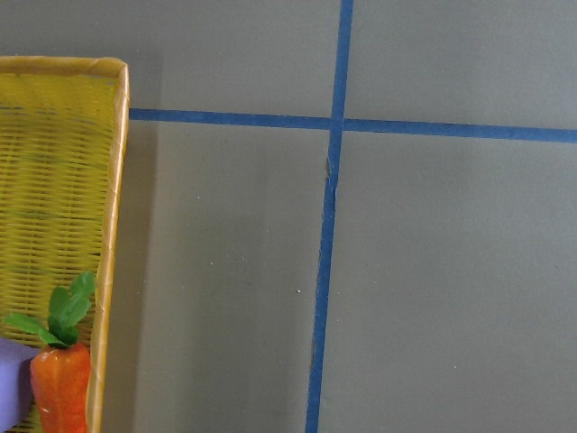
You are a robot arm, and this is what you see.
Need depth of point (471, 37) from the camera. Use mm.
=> 338 mm
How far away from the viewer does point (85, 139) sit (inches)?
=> 14.3 in
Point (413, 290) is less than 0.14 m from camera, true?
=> No
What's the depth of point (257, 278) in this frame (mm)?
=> 352 mm
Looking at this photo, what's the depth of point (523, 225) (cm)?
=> 33.1 cm
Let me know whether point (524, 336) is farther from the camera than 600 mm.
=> No
